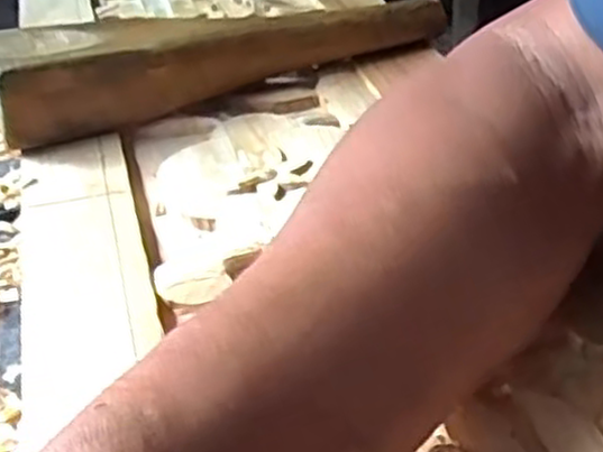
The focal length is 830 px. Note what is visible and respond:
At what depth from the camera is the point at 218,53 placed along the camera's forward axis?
45.9cm

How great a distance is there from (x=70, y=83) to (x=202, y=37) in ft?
0.262

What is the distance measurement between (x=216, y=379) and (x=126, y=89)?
11.42 inches

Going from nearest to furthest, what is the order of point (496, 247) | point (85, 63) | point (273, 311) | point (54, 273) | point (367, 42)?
1. point (273, 311)
2. point (496, 247)
3. point (54, 273)
4. point (85, 63)
5. point (367, 42)

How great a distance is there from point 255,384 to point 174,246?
20.4cm

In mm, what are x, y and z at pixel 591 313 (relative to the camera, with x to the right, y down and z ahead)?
(113, 34, 318)

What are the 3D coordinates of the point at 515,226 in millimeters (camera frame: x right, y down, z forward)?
(65, 0, 246)

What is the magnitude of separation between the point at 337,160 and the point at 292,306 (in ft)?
0.242

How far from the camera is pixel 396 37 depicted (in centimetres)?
51.9

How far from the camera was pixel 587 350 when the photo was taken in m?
0.303

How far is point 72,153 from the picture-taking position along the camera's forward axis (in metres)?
0.429

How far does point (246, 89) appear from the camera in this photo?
48.2 cm

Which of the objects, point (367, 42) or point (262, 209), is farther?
point (367, 42)

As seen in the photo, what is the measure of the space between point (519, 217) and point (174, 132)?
255 mm

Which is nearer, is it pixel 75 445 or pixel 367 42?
pixel 75 445

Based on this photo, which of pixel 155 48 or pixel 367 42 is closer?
pixel 155 48

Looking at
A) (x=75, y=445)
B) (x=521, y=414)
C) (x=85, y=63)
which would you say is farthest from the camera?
(x=85, y=63)

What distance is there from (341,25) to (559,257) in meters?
0.273

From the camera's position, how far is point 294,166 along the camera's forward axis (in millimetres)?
417

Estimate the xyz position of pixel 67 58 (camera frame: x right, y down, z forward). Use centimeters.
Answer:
(-11.6, -8.4, 41.8)

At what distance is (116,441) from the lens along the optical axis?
5.95 inches

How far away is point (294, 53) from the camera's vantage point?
0.485m

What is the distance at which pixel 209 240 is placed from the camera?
1.229 feet
